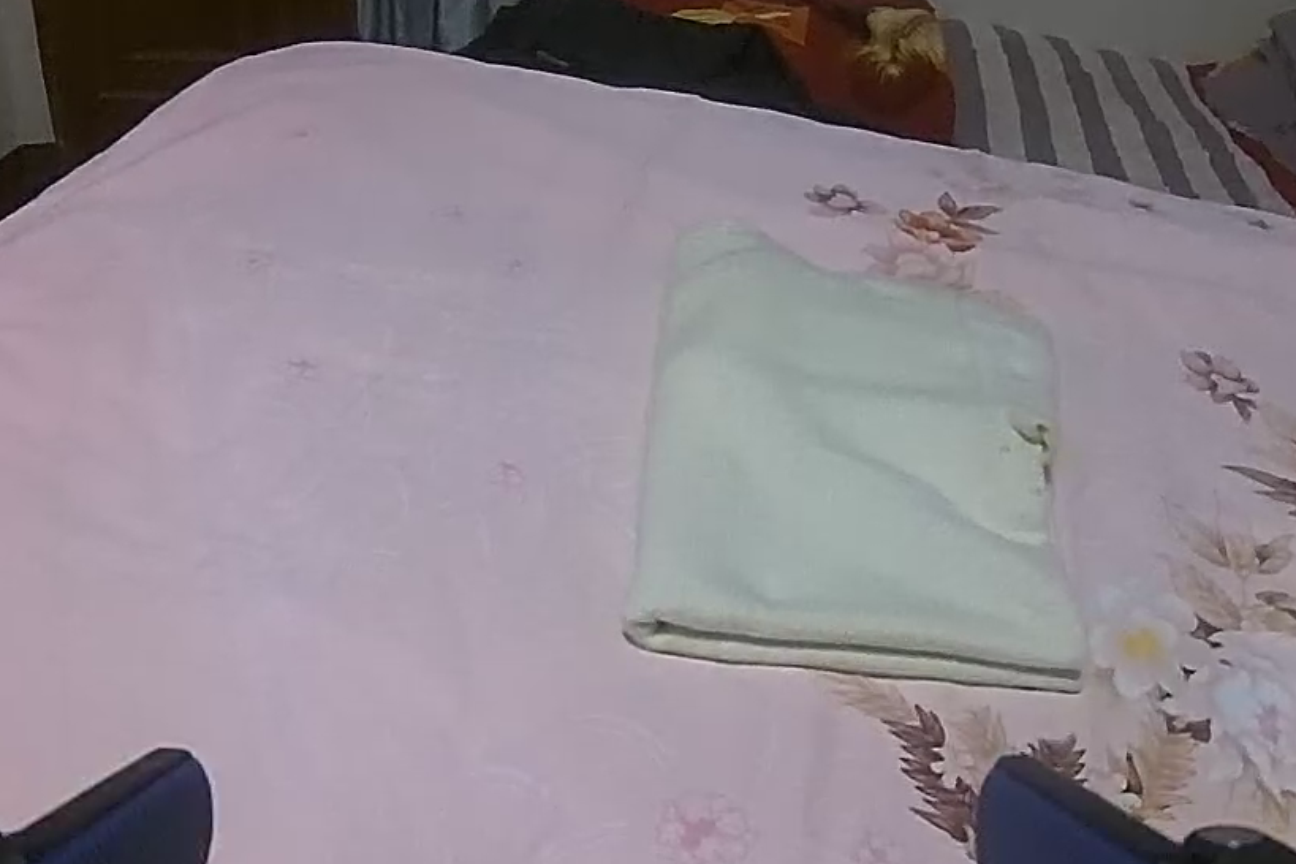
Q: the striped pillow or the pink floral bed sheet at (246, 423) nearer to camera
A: The pink floral bed sheet
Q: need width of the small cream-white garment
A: 175 millimeters
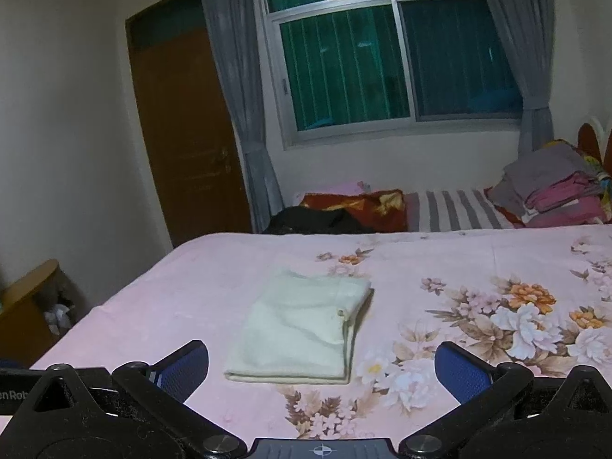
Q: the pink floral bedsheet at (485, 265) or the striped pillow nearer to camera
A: The pink floral bedsheet
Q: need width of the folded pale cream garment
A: 183 millimeters
